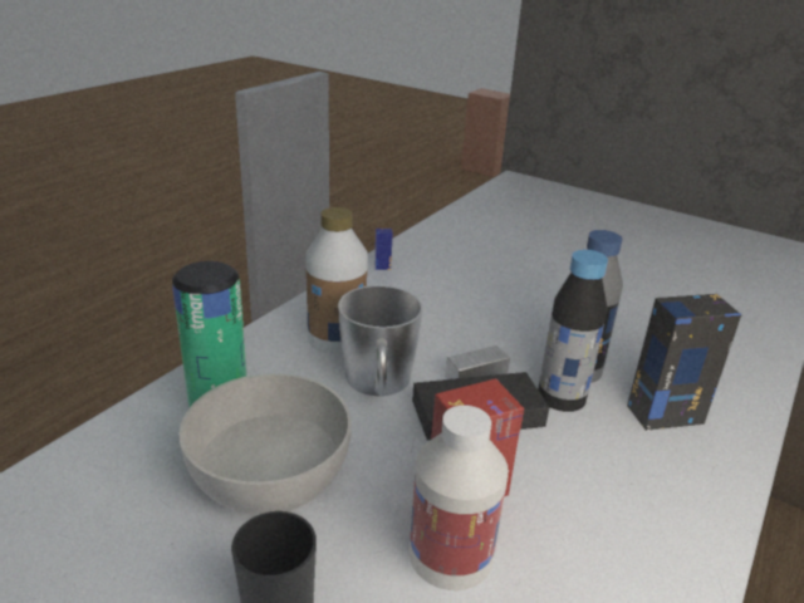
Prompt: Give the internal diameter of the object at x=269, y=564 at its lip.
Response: About 0.048 metres

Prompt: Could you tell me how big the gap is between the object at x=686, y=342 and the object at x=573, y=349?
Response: About 0.037 metres

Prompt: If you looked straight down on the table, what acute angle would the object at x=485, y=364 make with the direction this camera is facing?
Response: About 63°

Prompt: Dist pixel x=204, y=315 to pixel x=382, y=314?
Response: About 0.191 metres

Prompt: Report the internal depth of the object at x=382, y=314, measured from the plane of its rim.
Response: About 0.076 metres

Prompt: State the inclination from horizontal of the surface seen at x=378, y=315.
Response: About 85°

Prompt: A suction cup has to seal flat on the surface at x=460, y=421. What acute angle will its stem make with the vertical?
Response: About 0°

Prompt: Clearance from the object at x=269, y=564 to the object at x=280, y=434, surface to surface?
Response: About 0.038 metres

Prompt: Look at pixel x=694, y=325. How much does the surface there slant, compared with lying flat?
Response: About 90°

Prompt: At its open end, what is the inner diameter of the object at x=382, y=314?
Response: About 0.074 metres

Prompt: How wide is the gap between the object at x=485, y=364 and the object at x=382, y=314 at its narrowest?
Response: About 0.031 metres

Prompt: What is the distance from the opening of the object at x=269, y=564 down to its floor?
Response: About 0.052 metres

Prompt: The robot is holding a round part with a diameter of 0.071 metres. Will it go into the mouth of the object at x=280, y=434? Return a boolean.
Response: True

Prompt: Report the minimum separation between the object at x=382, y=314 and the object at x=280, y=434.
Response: About 0.039 metres

